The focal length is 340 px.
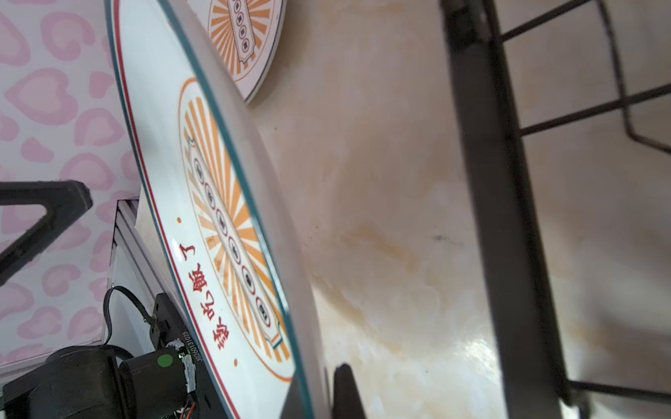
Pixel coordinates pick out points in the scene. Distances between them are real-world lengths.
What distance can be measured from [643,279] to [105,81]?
0.60m

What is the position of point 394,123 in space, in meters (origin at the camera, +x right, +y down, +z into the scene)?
(0.035, -0.048, 0.203)

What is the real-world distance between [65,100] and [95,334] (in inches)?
16.49

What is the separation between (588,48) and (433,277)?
11.8 centimetres

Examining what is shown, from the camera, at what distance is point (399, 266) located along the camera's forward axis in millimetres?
205

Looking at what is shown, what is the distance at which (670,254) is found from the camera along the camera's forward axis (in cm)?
12.9

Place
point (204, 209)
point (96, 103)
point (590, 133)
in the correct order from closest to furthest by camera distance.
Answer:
point (590, 133), point (204, 209), point (96, 103)

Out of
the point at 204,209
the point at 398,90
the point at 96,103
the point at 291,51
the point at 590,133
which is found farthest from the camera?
the point at 96,103

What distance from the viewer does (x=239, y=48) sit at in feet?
0.98

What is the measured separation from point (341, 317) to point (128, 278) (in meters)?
0.45

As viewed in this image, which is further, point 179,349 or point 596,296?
point 179,349

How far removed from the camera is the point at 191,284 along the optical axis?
21.9 centimetres

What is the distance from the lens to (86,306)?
1.968 feet

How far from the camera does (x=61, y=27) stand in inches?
16.26

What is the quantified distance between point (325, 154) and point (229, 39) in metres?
0.16

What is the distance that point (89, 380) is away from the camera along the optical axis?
0.951 feet

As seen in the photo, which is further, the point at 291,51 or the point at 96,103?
the point at 96,103

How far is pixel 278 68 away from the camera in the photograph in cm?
27.2

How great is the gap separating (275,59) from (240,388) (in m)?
0.23

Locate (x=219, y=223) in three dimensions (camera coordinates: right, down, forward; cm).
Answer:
(-5.7, 0.6, 16.3)

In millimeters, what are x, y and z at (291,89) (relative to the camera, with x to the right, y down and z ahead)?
(-36, -89, 262)

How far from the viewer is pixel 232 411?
0.19 meters
